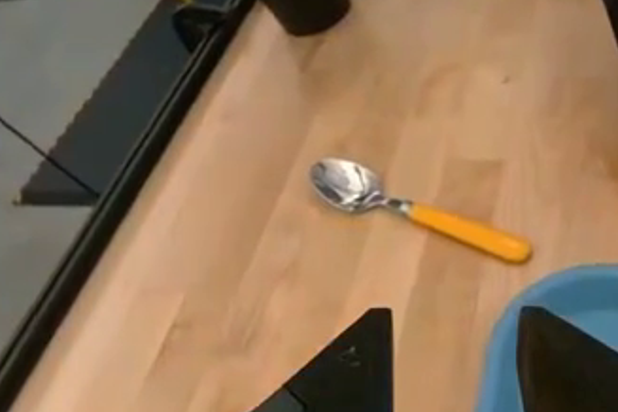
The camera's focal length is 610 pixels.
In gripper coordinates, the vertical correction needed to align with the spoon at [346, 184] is 68 mm down.
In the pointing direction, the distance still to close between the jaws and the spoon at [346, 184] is 365 mm.
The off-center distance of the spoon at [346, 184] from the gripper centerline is 53 mm left.
